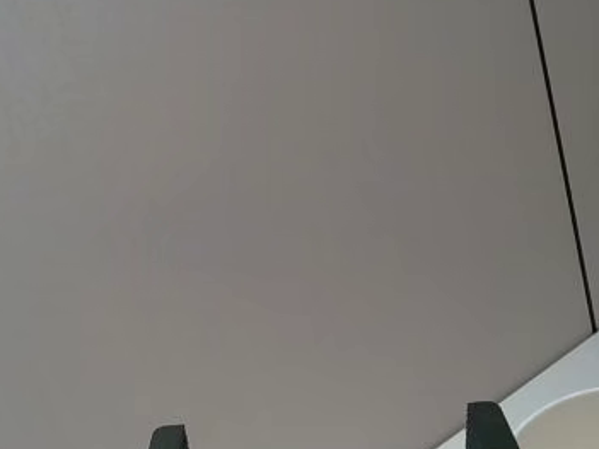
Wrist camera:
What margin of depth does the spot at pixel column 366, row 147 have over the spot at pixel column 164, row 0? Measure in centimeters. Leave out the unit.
6.6

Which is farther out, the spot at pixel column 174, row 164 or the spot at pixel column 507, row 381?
spot at pixel column 507, row 381

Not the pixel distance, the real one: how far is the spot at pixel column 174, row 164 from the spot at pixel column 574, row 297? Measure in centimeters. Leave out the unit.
31.2

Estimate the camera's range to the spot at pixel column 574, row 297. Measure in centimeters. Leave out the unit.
48.0

